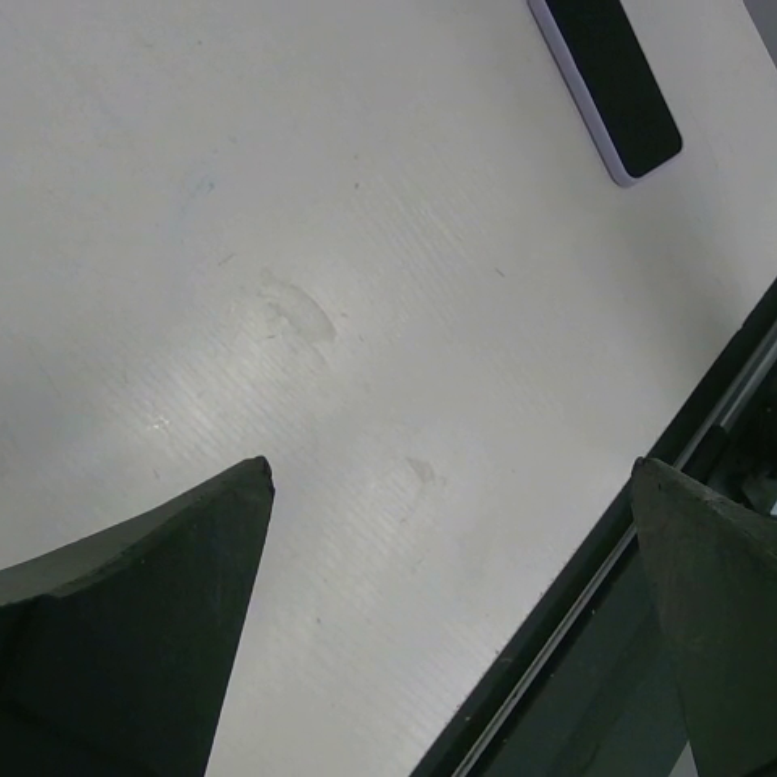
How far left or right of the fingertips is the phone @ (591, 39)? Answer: 93 mm right.
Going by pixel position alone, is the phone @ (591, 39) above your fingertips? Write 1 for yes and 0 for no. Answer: 1.
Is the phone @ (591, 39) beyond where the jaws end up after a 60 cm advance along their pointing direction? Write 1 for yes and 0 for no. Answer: 0
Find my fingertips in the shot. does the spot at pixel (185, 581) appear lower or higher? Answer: Lower.
